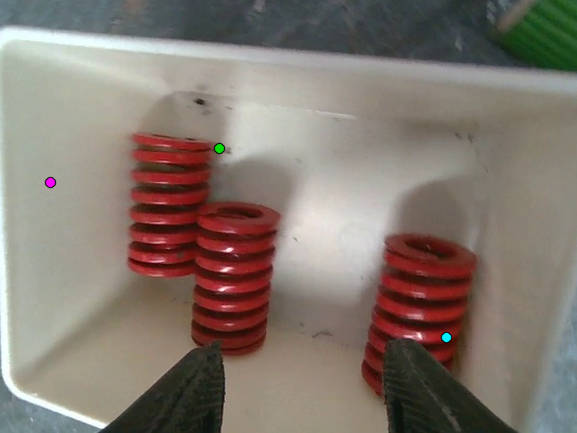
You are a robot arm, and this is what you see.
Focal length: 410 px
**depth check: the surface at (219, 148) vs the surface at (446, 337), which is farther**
The surface at (219, 148)

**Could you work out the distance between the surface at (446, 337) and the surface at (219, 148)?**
0.108m

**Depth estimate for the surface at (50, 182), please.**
0.127m

